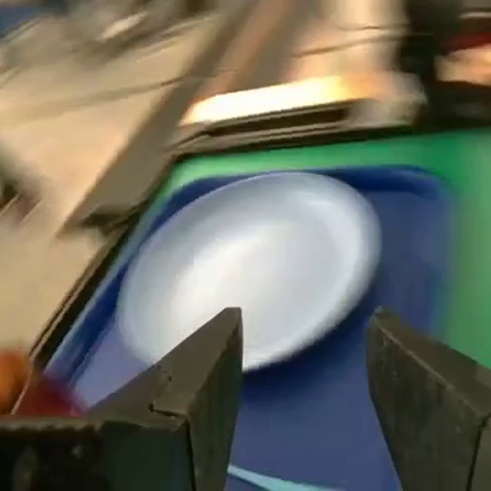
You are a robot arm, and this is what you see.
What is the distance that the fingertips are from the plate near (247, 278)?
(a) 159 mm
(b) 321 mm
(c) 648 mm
b
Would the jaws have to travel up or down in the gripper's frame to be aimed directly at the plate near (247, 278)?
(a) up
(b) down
b
